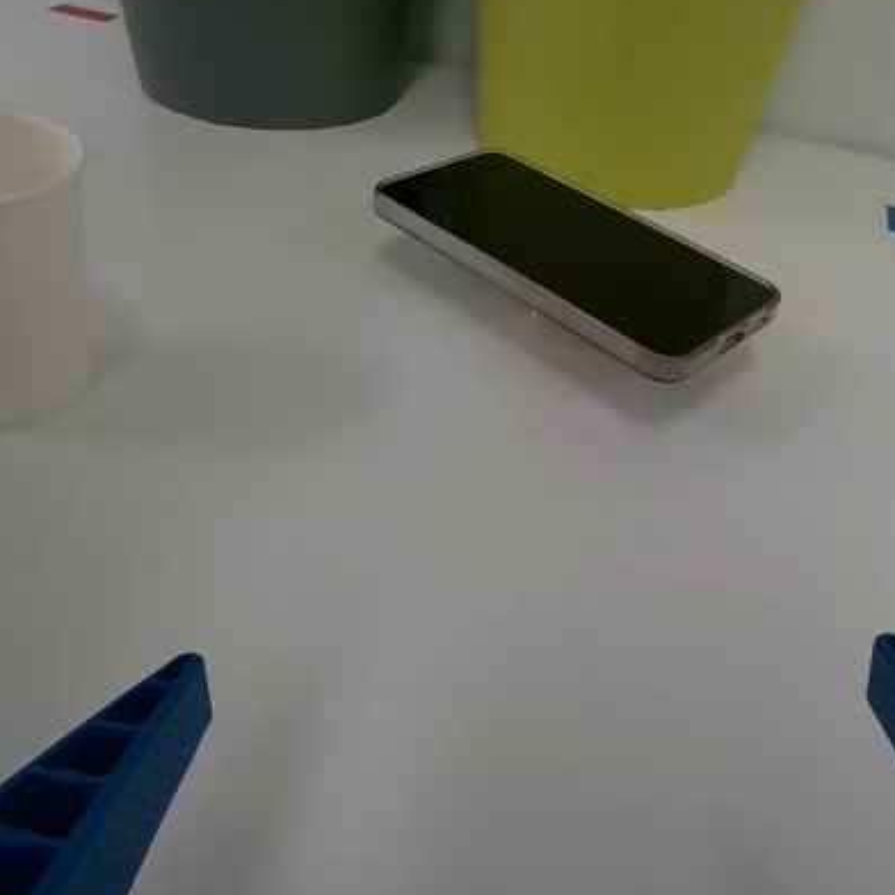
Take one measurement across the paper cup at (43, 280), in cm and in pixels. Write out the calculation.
Real size ≈ 9.6 cm
Edge pixels: (43, 122), (43, 414)
Size in the image = 414 − 122 = 292 px
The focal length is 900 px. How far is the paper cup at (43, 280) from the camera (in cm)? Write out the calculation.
Distance from the camera = focal length × real size / size in the image = 900 × 9.6 / 292 = 29.6 cm
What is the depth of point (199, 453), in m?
0.294
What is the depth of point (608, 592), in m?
0.270
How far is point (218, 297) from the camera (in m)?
0.366
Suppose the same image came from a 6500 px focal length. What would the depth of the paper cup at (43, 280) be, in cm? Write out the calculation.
Distance from the camera = focal length × real size / size in the image = 6500 × 9.6 / 292 = 213.7 cm
